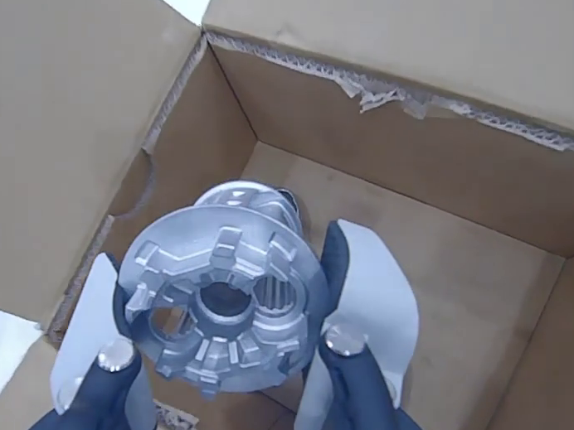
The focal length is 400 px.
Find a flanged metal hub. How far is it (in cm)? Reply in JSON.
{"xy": [186, 272], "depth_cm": 10.4}
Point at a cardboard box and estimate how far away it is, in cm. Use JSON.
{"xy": [470, 6], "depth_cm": 20.3}
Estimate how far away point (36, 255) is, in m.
0.25
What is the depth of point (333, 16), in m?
0.23
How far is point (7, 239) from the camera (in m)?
0.24
